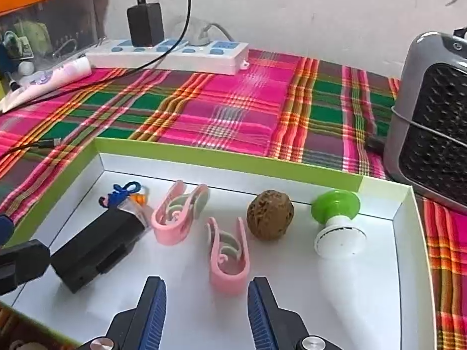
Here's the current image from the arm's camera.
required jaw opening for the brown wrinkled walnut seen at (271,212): 2.7 cm.
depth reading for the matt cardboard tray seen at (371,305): 15.8 cm.
